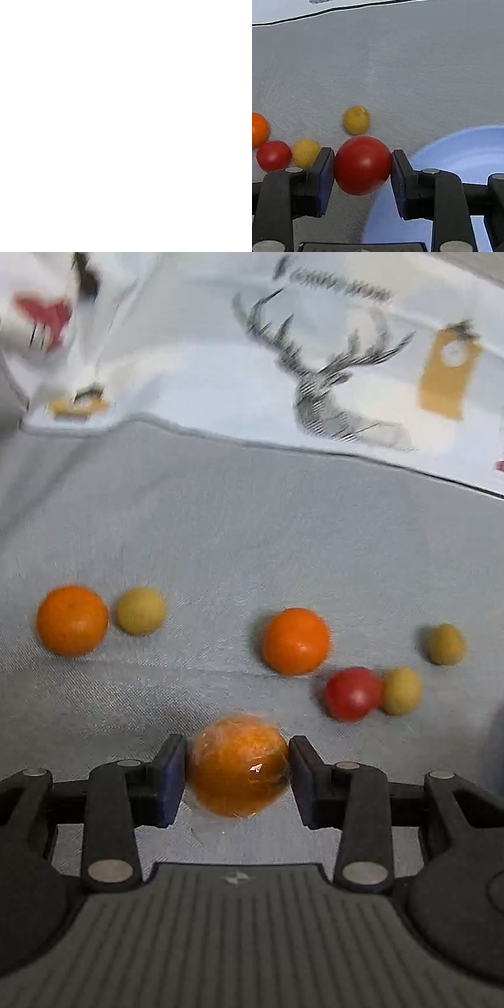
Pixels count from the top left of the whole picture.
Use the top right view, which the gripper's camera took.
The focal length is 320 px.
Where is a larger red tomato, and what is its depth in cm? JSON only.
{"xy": [362, 165], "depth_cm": 12.7}
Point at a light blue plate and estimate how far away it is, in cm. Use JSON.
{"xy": [494, 150], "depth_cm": 25.4}
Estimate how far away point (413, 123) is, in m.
0.306
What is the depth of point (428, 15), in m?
0.394
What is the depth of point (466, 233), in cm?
6.3
